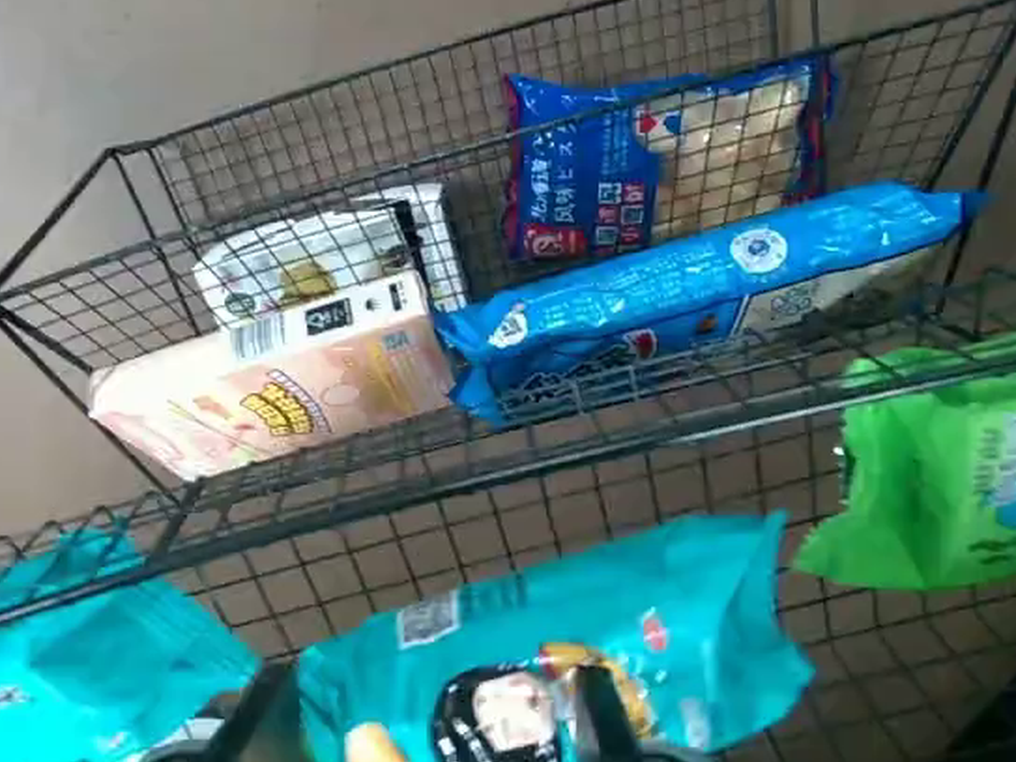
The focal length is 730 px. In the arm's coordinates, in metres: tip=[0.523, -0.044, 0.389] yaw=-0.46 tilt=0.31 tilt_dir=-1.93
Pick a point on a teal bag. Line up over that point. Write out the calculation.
Teal bag: pixel (536, 704)
Going straight down, the gripper lands at: (442, 660)
Gap right in the image ≈ 0.021 m
Gap up in the image ≈ -0.005 m
Image right, in the arm's axes = (cos(yaw), sin(yaw)) = (cos(-0.46), sin(-0.46)) = (0.896, -0.444)
Image up, in the arm's axes = (-sin(yaw), cos(yaw)) = (0.444, 0.896)
Move = gap right * image right + gap up * image up = 0.021 * (0.896, -0.444) + (-0.005) * (0.444, 0.896) = (0.017, -0.014) m
Target = tip + move = (0.523, -0.044) + (0.017, -0.014) = (0.540, -0.058) m
Length of the move = sqrt(0.017^2 + (-0.014)^2) = 0.022 m
Lined up already (within 0.02 m)? 0.022 >= 0.02, so no
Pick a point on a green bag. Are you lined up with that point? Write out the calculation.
Green bag: pixel (957, 497)
Going straight down, the gripper lands at: (442, 660)
Gap right in the image ≈ 0.100 m
Gap up in the image ≈ 0.046 m
Image right, in the arm's axes = (cos(yaw), sin(yaw)) = (cos(-0.46), sin(-0.46)) = (0.896, -0.444)
Image up, in the arm's axes = (-sin(yaw), cos(yaw)) = (0.444, 0.896)
Move = gap right * image right + gap up * image up = 0.100 * (0.896, -0.444) + 0.046 * (0.444, 0.896) = (0.110, -0.003) m
Target = tip + move = (0.523, -0.044) + (0.110, -0.003) = (0.633, -0.047) m
Length of the move = sqrt(0.110^2 + (-0.003)^2) = 0.110 m
Lined up (within 0.02 m)? 0.110 >= 0.02, so no
